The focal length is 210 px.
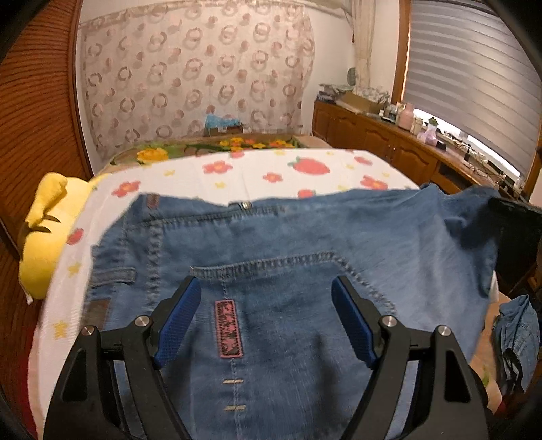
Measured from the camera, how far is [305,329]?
0.444 ft

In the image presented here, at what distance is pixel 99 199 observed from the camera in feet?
0.888

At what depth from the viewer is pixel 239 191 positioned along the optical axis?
30.1cm

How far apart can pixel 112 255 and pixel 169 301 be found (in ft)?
0.441

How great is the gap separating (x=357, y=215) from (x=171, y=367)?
9.27 inches

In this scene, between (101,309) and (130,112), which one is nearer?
(101,309)

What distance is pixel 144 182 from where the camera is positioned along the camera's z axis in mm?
312

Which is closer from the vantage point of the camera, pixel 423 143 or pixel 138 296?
pixel 138 296

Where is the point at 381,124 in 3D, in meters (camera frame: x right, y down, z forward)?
(0.893, -0.794, 1.281)

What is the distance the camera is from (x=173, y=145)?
3.845 feet

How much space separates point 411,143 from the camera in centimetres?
107.8

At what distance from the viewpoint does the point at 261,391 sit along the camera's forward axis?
104 mm

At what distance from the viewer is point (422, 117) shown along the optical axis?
115.6 cm

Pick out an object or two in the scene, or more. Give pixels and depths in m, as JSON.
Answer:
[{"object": "pink label", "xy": [229, 328], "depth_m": 0.134}]

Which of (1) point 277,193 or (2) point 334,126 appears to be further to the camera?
(2) point 334,126

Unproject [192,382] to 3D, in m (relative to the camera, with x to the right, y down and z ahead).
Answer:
(-0.046, 0.097, 0.099)

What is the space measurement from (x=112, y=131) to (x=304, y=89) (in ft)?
6.394

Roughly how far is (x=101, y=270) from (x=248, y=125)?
202.1 cm
